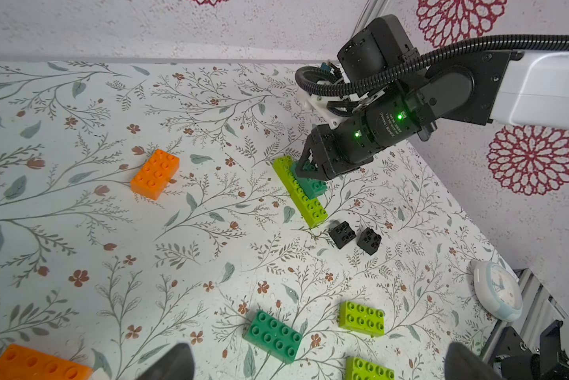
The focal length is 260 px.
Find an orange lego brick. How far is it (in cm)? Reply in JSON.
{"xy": [30, 377], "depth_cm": 22.0}
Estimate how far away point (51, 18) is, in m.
0.395
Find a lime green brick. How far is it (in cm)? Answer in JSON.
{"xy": [308, 205], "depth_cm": 44.0}
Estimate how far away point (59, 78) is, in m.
0.387
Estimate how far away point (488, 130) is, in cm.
62.8
